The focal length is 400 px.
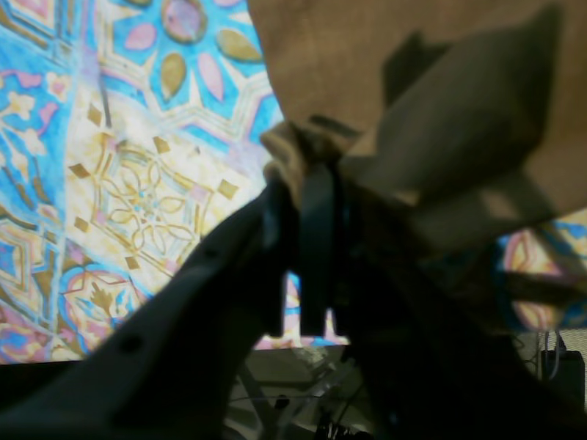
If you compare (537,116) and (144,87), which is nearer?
(537,116)

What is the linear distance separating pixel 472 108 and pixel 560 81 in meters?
0.023

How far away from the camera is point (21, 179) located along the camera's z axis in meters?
0.212

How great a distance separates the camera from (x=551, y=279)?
0.139 meters

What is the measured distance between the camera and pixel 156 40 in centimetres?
15.1

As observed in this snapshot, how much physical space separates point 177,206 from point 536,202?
14.4 cm

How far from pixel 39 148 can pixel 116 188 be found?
0.146ft

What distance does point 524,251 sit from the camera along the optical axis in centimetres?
13.8

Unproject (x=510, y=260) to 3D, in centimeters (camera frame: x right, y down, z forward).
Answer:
(7.9, 1.5, 14.1)

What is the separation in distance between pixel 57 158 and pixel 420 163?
0.172 meters

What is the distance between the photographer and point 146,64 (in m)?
0.157

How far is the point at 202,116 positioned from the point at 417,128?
87 mm

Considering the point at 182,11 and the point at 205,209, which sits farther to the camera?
the point at 205,209

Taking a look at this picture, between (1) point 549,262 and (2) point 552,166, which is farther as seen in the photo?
(1) point 549,262

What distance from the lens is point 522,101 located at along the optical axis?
0.350 feet

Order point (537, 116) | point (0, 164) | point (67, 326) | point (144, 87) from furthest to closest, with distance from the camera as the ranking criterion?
point (67, 326)
point (0, 164)
point (144, 87)
point (537, 116)

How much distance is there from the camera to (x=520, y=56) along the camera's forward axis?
0.102m

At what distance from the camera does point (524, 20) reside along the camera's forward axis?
0.325 ft

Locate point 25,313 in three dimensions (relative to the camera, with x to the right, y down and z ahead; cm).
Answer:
(-17.5, 6.1, 26.7)

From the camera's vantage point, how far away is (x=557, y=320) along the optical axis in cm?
14.4

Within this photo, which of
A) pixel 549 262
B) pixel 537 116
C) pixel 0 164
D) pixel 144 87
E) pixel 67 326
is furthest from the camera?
pixel 67 326

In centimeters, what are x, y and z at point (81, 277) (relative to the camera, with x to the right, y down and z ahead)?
(-12.1, 3.3, 23.2)

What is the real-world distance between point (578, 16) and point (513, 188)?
0.156ft
